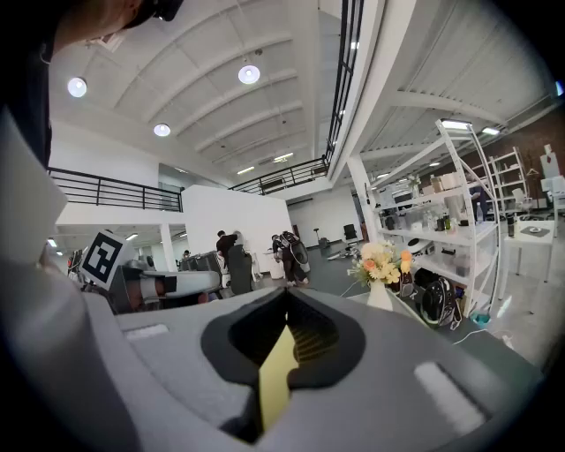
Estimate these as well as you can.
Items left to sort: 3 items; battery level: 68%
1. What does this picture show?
A fisheye view from a gripper shows a large white room with an arched ceiling, a railed upper level, a few people, metal shelves full of items, and a white vase of flowers.
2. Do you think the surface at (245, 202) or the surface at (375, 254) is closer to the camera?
surface at (375, 254)
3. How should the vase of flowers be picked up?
Grip the vase gently around its body and keep it upright so the flowers aren't crushed.
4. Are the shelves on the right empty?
No, the shelves on the right hold many items.
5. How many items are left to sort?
There are 3 items left to sort.
